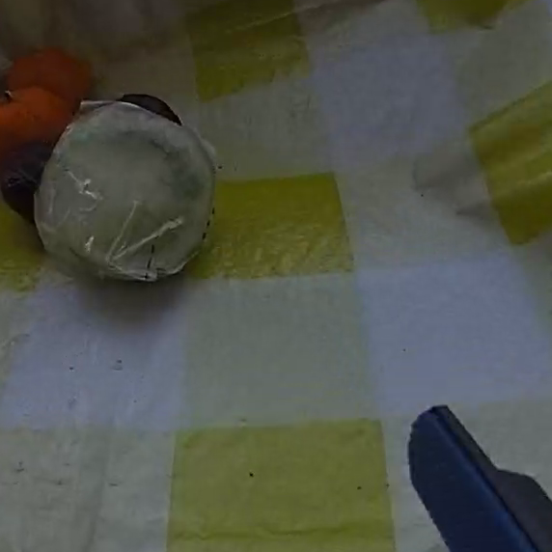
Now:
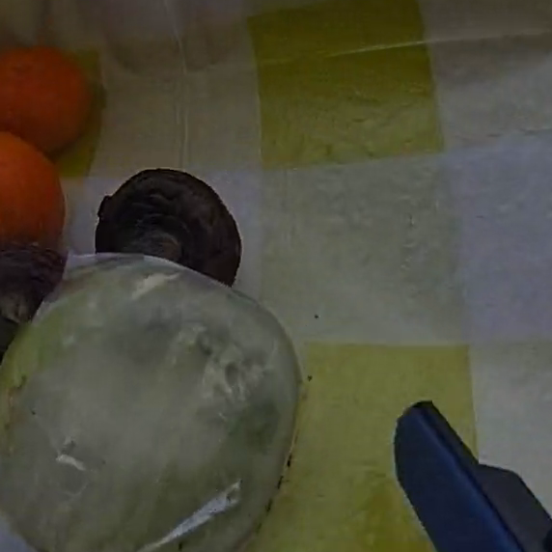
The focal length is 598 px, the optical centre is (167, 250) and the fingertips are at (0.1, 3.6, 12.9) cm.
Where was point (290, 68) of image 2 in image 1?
[212, 44]
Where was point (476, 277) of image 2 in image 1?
[337, 135]
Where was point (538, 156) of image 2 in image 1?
[374, 62]
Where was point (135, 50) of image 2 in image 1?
[112, 48]
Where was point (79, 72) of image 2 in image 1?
[78, 64]
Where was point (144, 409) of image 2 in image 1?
[124, 172]
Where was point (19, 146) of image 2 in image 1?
[46, 94]
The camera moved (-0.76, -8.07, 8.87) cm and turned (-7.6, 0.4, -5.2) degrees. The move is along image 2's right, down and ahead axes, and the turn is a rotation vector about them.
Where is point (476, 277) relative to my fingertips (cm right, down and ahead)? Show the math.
Match in image 1: (337, 135)
Lens distortion: large, but it mostly cancels out here
Corrected for the turn = (337, 135) rotated by (7.6, -0.4, 5.2) degrees = (352, 67)
Disparity in y = 67 - 277 = -210 px
Pixels from centre = 67 - 250 = -183 px
Depth = (focal length * move down - pixels from centre * move ahead) / disparity = (598 * (-8.07) - (-183) * 8.87) / (-210) = (-4825.86 - (-1623.21)) / (-210) = -3202.65 / (-210) = 15.3 cm
Right of the camera ≈ 8.7 cm
Down from the camera ≈ 0.8 cm
From the fingertips = (right, down, depth) - fingertips = (8.7, 0.8, 15.3) - (0.1, 3.6, 12.9) = (8.6, -2.8, 2.4) cm
Between the fingers? no
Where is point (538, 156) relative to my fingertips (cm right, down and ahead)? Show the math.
Match in image 1: (374, 62)
Lens distortion: large, but it mostly cancels out here
Corrected for the turn = (374, 62) rotated by (7.6, -0.4, 5.2) degrees = (400, -8)
Disparity in y = -8 - 156 = -164 px
Pixels from centre = -8 - 250 = -258 px
Depth = (focal length * move down - pixels from centre * move ahead) / disparity = (598 * (-8.07) - (-258) * 8.87) / (-164) = (-4825.86 - (-2288.46)) / (-164) = -2537.4 / (-164) = 15.5 cm
Right of the camera ≈ 11.3 cm
Down from the camera ≈ -2.8 cm
From the fingertips = (right, down, depth) - fingertips = (11.3, -2.8, 15.5) - (0.1, 3.6, 12.9) = (11.2, -6.4, 2.6) cm
Between the fingers? no
